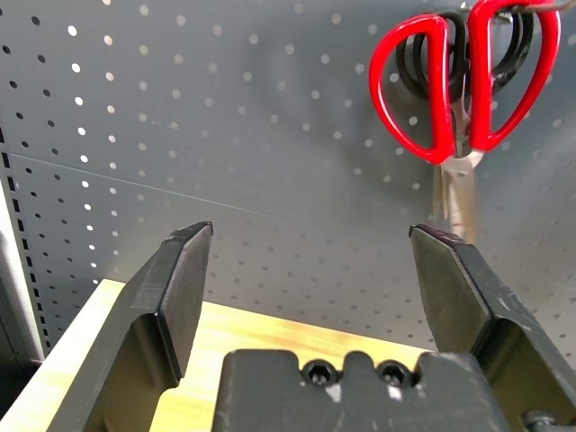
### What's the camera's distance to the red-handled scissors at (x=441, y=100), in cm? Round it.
20

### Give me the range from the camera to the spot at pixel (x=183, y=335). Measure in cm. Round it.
10

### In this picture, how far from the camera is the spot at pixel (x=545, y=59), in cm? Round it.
19

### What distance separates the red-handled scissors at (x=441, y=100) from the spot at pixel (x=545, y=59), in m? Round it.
0.06

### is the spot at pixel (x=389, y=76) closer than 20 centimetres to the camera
No.

